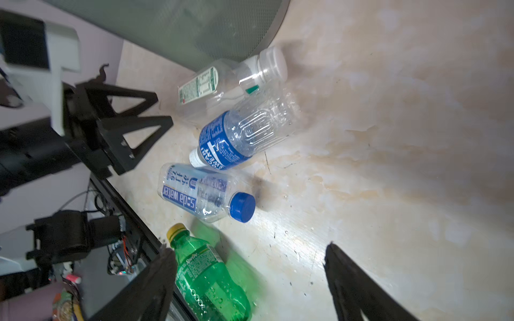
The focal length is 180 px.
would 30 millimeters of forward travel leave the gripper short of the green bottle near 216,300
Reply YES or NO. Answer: YES
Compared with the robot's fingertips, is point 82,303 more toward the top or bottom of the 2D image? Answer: bottom
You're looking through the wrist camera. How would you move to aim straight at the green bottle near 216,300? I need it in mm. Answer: 36 millimeters to the left; 150 millimeters down
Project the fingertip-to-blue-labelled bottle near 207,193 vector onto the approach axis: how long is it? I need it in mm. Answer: 119 millimeters
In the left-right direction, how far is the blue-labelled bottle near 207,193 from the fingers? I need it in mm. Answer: 49 millimeters to the left
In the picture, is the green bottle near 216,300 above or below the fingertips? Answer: below
